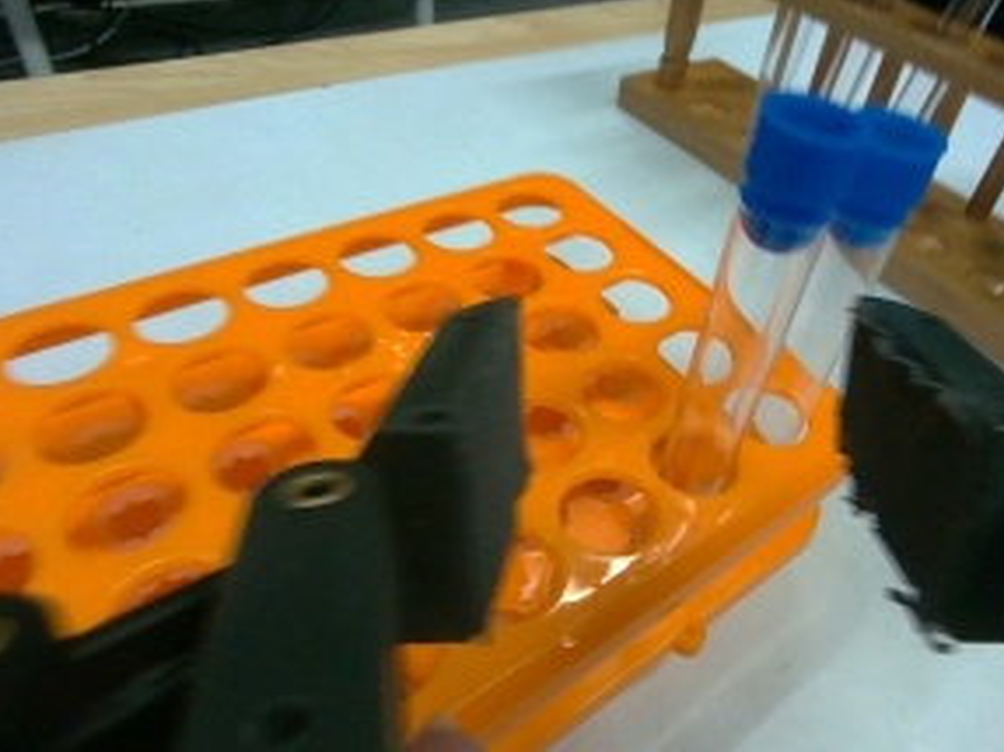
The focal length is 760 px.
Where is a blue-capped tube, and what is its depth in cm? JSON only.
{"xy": [802, 148], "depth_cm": 10.2}
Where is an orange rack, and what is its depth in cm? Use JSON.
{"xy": [89, 421], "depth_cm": 14.0}
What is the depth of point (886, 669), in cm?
17.6
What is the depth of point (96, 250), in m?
0.244
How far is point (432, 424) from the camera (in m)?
0.073
